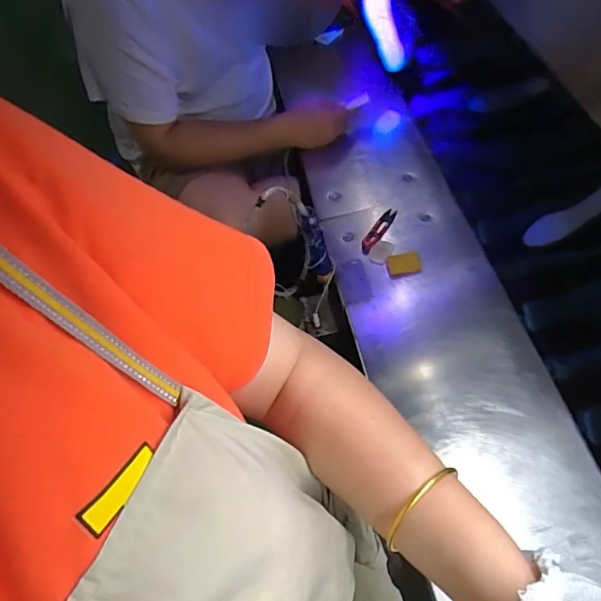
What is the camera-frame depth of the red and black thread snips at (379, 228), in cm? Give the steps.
Edge pixels: (394, 209), (362, 252)
True span across the view ≈ 9.1 cm
Apparent span = sqrt((394 - 362)^2 + (252 - 209)^2) = 54 px
Focal length ≈ 500 px
Depth = focal length * true span / apparent span = 500 * 9.1 / 54 = 84.3 cm
